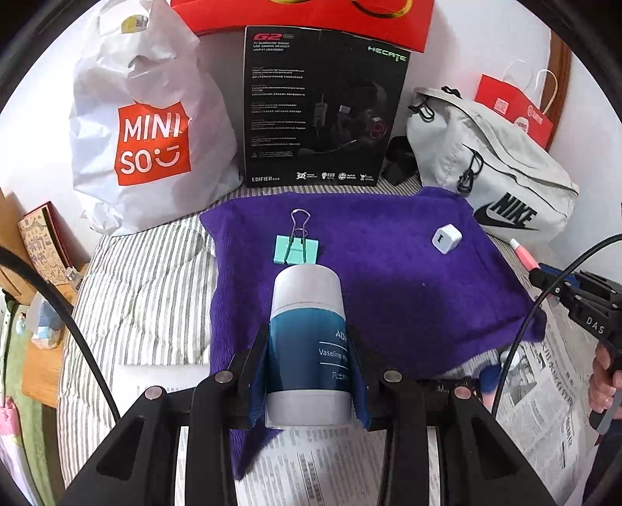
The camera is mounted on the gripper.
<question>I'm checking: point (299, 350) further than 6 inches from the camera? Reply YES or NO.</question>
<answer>NO</answer>
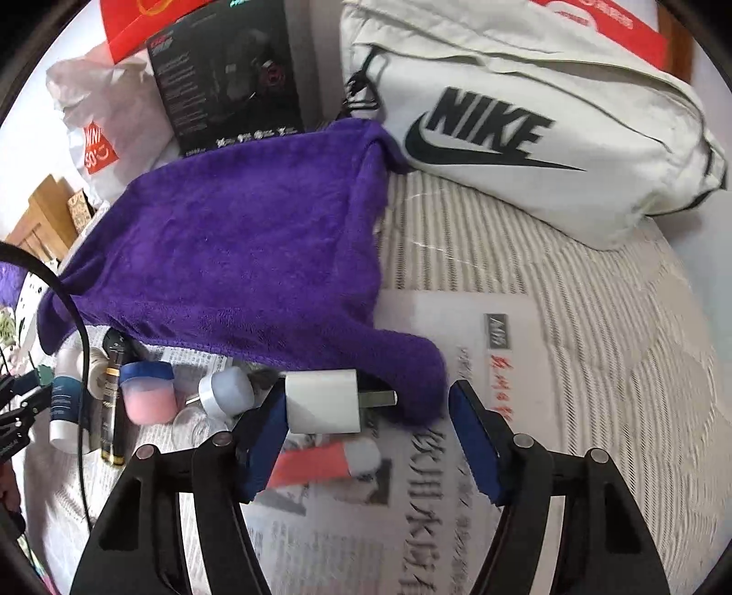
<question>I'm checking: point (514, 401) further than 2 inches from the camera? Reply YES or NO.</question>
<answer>YES</answer>
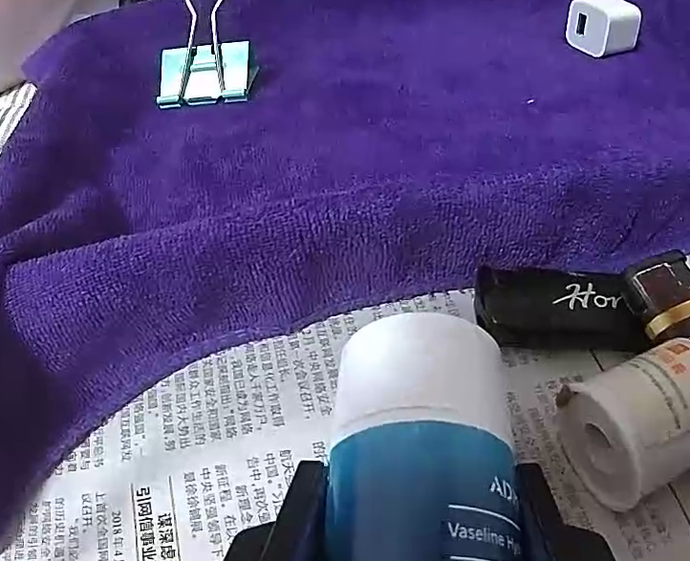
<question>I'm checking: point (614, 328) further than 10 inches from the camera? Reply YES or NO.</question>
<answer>NO</answer>
